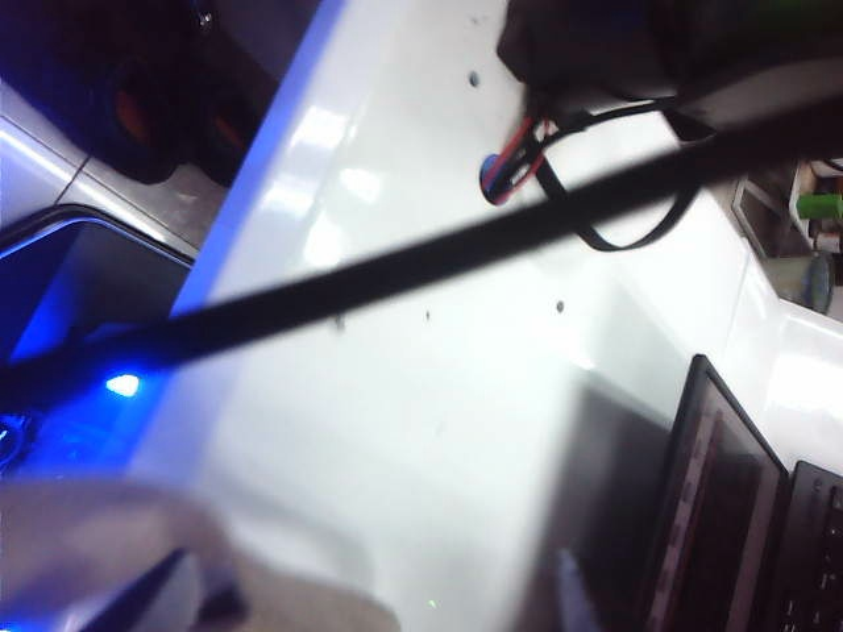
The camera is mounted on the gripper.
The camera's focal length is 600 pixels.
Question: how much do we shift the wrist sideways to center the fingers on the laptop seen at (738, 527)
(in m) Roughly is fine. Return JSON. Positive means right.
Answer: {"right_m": 0.18}

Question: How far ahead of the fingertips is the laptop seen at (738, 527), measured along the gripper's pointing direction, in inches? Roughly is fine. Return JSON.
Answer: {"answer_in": 7}

